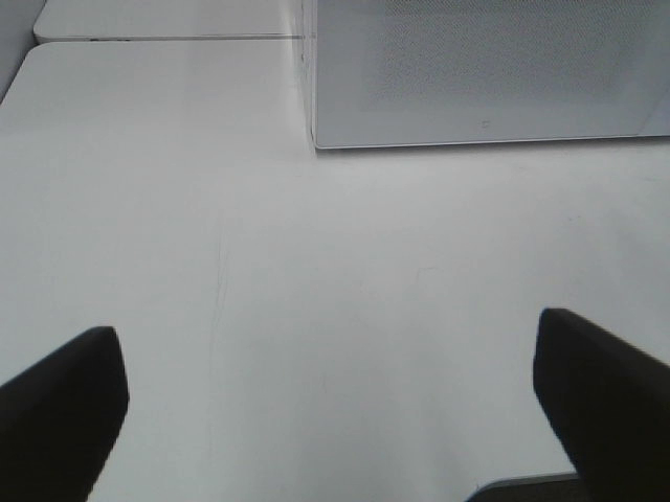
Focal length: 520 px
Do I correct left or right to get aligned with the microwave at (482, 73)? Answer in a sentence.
The side of the gripper that the microwave at (482, 73) is on is the right.
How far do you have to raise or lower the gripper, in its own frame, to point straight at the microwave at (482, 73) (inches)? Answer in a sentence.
In the end effector frame, the vertical misalignment between the approach axis and the microwave at (482, 73) is 1.3in up.
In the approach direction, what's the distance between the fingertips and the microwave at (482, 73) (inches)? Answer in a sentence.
Looking down the gripper's axis, the fingertips are behind the microwave at (482, 73) by 16.5in.
